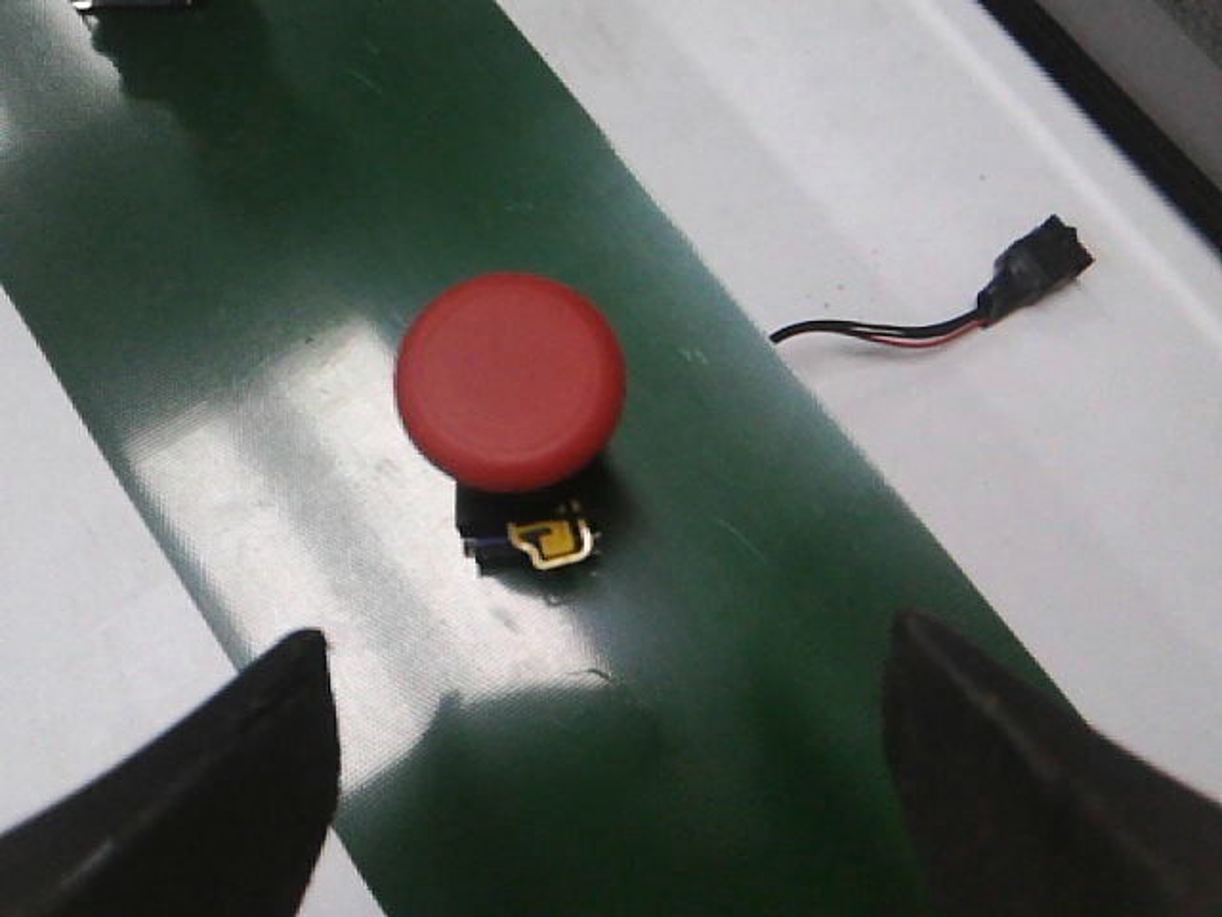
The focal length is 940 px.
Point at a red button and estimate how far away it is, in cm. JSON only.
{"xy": [510, 362], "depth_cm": 16.1}
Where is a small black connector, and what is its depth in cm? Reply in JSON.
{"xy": [1045, 258], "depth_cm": 30.6}
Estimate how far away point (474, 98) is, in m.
0.253
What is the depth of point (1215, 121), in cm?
30.4
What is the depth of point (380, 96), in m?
0.252
